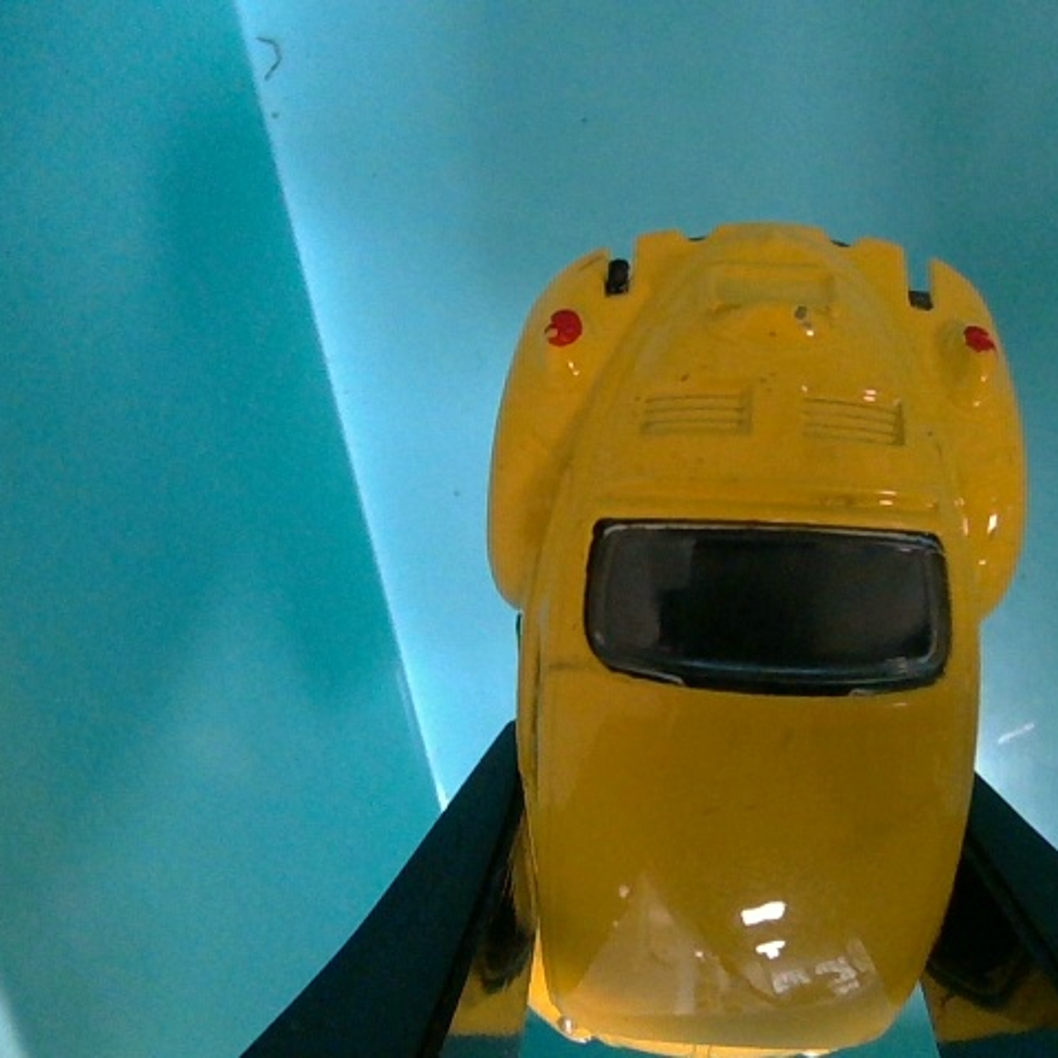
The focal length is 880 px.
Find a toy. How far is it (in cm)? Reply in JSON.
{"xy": [759, 508], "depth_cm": 6.6}
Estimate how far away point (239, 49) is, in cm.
16.6
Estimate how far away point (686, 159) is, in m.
0.16
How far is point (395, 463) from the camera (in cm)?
18.5
